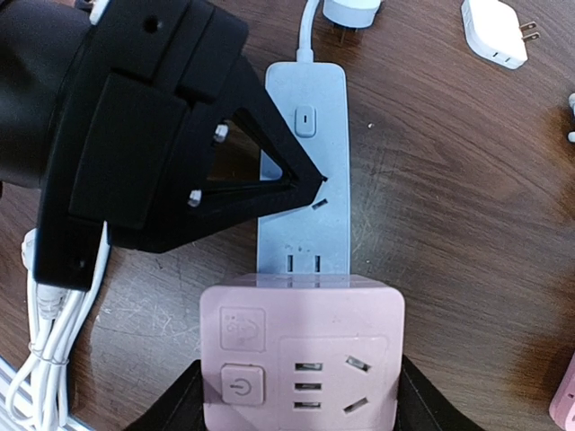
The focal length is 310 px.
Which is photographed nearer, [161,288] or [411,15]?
[161,288]

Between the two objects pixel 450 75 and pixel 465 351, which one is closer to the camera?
pixel 465 351

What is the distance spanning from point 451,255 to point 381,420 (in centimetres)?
12.5

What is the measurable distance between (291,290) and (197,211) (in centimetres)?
3.9

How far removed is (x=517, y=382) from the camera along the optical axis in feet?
0.527

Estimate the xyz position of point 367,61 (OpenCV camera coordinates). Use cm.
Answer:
(5.1, -10.3, 18.4)

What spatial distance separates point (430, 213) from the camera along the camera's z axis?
174 mm

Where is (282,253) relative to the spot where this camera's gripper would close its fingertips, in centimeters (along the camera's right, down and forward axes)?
(-0.6, -3.6, 5.0)

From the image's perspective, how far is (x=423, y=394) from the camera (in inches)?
2.59

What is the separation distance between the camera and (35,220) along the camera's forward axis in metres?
0.170

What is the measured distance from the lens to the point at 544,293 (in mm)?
168

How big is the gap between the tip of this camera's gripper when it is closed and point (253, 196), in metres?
0.067

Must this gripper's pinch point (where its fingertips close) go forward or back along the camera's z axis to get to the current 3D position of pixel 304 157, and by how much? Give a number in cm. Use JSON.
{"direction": "forward", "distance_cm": 2.9}

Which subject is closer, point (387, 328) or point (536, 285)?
point (387, 328)

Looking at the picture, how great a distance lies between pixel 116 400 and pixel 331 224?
187 millimetres

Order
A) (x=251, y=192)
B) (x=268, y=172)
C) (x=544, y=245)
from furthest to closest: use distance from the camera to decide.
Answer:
(x=544, y=245) > (x=268, y=172) > (x=251, y=192)

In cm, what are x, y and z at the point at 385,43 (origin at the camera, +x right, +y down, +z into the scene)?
(6.7, -12.1, 18.6)

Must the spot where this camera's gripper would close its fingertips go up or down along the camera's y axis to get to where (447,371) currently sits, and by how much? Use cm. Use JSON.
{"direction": "down", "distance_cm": 4.8}

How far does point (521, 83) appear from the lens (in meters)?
0.186

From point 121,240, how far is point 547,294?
10.36 inches

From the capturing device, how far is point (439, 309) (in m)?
0.167

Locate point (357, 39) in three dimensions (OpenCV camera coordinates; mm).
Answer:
(46, -122, 186)

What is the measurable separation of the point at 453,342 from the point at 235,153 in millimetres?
181

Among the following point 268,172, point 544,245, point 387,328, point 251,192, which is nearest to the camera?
point 387,328

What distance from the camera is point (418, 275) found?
17.0 cm

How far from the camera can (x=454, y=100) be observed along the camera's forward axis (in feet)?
0.598

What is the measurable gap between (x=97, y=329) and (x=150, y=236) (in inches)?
5.46
